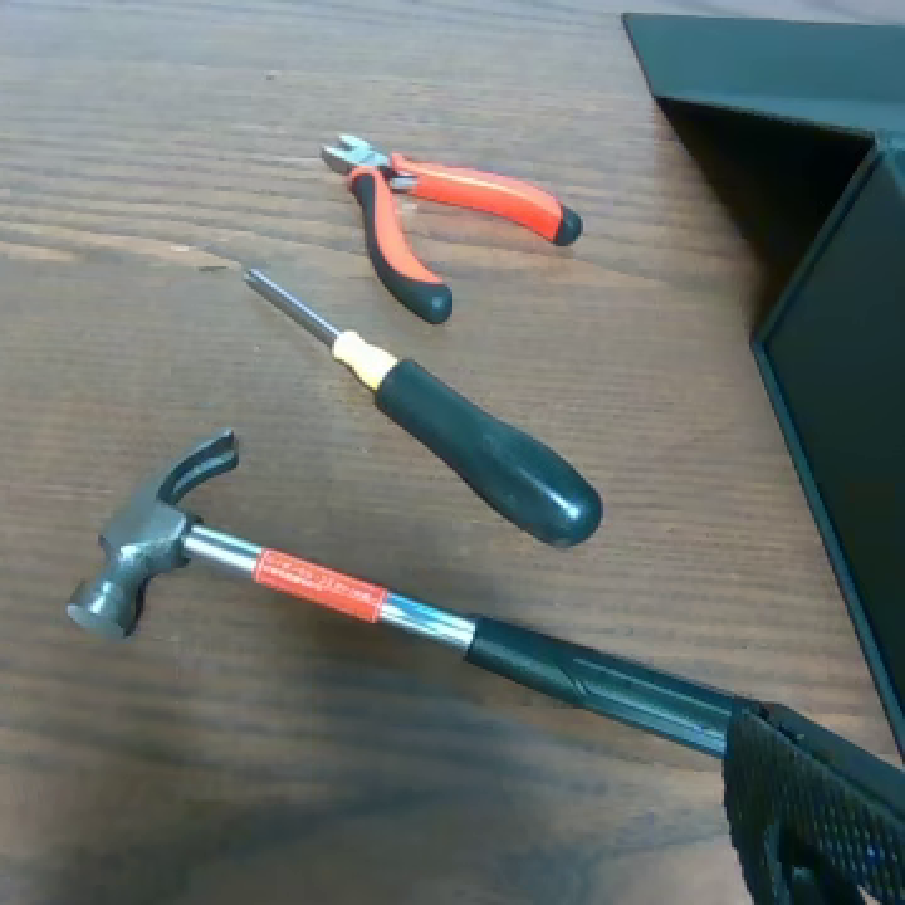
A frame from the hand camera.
1. From the pliers at (385,174), is the gripper toward the left or right edge of the image?
Left.
2. In the image, does the screwdriver at (529,486) appear up or down from the pliers at (385,174)?
Down.
3. The screwdriver at (529,486) stays where it is. Does the pliers at (385,174) need to be moved left or right to reach it?
Right.
4. would the gripper's fingertips end up short of the pliers at (385,174) after going 5 inches forward? Yes or no?
Yes.
